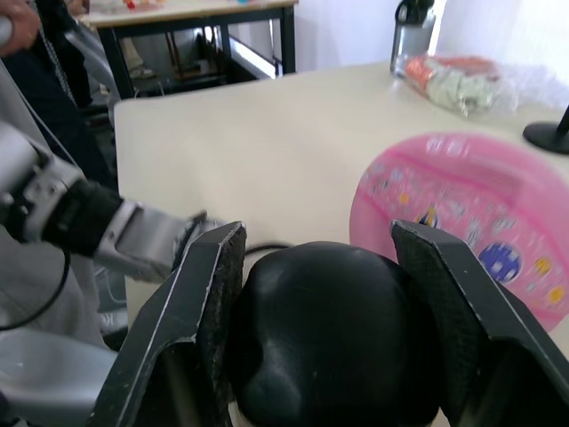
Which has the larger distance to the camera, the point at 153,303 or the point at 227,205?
the point at 227,205
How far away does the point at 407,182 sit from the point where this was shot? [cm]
I'd estimate 29.1 cm.
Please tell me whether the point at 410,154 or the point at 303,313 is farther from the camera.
The point at 410,154 is more distant.
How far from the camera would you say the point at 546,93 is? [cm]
59.7 cm from the camera.
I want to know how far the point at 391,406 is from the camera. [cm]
Approximately 6.1 cm.
